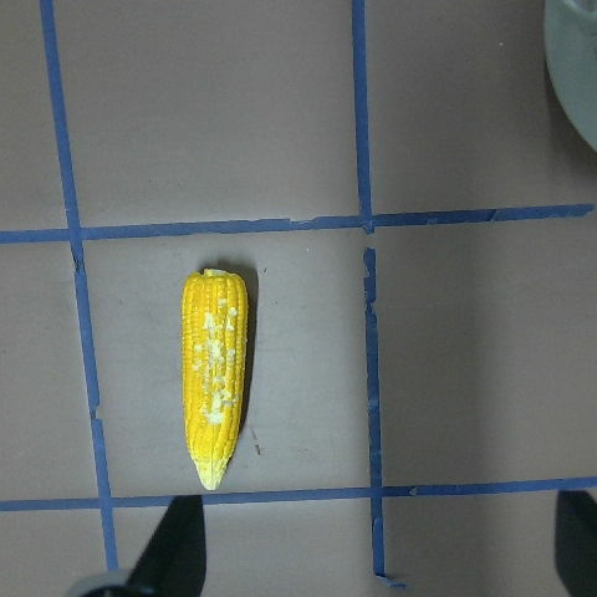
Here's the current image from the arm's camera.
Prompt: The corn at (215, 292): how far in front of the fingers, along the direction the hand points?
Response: 0.284 m

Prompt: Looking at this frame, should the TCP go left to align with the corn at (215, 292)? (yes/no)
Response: yes

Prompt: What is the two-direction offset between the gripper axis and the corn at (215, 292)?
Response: left 0.102 m / up 0.032 m

